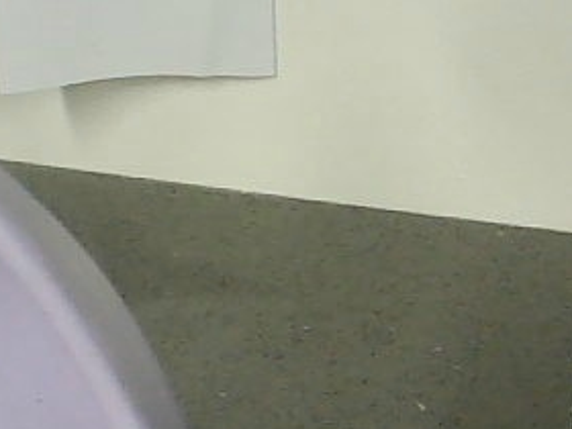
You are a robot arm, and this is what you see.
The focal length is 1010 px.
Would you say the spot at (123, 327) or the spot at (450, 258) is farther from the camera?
The spot at (450, 258).
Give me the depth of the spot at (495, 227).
0.767m.
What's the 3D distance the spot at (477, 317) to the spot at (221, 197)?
0.235m.
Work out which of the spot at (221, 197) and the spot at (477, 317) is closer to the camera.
The spot at (477, 317).
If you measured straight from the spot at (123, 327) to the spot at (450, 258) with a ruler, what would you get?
0.654m.
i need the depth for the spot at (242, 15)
0.718m.
